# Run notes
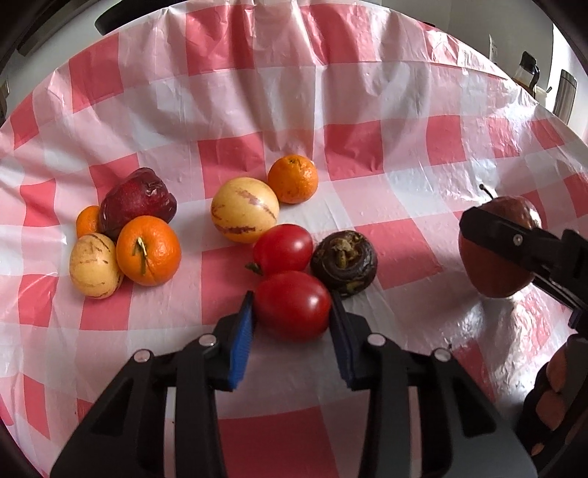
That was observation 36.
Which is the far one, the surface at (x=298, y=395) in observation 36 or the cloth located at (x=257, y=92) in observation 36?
The cloth located at (x=257, y=92) in observation 36
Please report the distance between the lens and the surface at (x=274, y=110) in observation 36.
0.155 meters
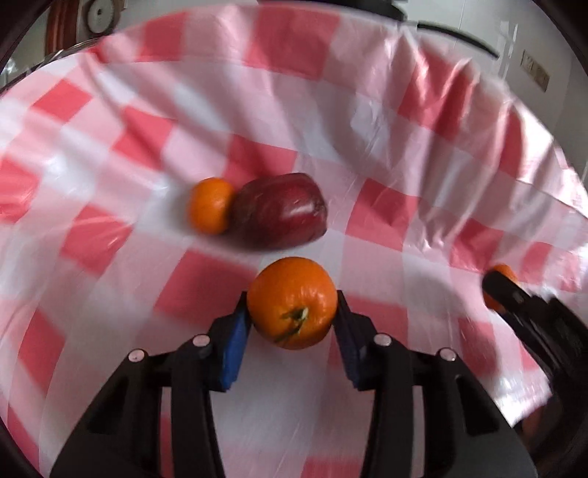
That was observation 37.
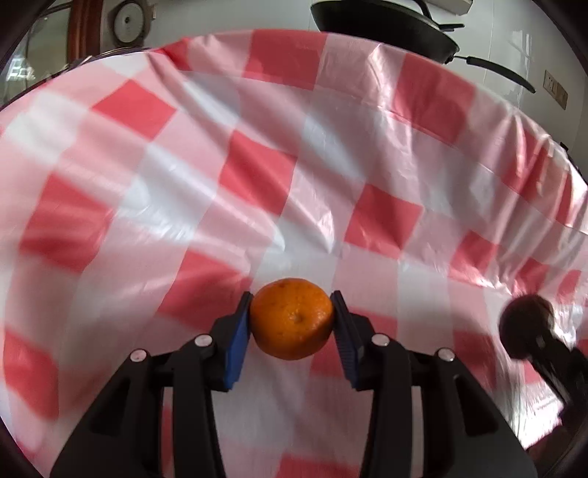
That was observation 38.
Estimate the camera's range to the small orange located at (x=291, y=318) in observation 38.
0.096 meters
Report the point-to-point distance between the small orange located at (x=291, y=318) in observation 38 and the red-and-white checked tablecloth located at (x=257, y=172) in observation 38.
0.125 meters
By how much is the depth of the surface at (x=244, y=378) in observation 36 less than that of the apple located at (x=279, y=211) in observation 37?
0.031 meters
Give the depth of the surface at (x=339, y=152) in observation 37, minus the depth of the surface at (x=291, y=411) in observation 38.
0.050 meters
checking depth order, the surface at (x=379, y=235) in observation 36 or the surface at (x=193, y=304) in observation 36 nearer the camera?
The surface at (x=193, y=304) in observation 36
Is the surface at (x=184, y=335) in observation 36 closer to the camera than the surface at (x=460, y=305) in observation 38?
Yes
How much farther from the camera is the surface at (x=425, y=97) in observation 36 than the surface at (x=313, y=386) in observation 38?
0.034 meters
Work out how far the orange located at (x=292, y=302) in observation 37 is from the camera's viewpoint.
0.089 meters
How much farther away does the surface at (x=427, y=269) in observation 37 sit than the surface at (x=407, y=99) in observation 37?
0.064 meters
